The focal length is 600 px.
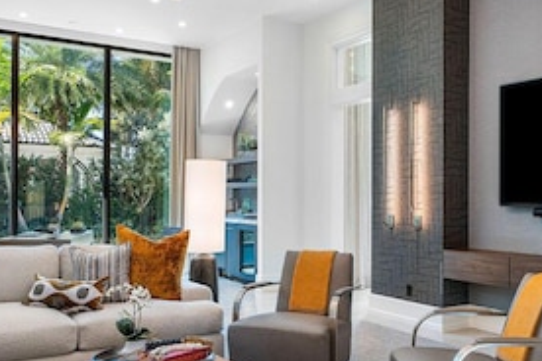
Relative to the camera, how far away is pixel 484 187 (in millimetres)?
5046

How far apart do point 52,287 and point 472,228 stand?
341 centimetres

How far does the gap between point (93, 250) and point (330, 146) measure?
360 cm

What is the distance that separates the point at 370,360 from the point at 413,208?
5.29 ft

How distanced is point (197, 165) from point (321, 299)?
5.46 ft

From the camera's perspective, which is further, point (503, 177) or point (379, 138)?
point (379, 138)

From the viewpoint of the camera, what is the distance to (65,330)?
3.58 meters

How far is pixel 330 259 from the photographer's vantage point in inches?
157

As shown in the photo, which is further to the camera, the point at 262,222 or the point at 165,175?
the point at 165,175

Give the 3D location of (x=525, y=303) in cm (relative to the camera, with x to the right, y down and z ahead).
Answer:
(124, 59, 278)

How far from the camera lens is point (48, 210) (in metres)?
8.05

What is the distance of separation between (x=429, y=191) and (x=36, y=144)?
206 inches

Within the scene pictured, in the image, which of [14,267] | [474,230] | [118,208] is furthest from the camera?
[118,208]

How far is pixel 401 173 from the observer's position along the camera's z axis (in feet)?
17.9

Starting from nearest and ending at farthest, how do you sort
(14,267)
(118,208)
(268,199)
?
(14,267) → (268,199) → (118,208)

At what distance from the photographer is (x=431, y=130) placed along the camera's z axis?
16.9 ft

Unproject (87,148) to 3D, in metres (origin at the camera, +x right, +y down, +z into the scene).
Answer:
(-2.43, -0.43, 8.28)

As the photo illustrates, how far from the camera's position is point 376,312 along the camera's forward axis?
18.5ft

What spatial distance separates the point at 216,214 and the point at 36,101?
13.8ft

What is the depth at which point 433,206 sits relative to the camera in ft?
16.7

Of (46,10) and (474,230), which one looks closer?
(474,230)

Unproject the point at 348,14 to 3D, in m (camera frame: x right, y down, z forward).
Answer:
(0.91, -1.90, 6.84)

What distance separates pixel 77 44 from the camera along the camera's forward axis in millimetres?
8356
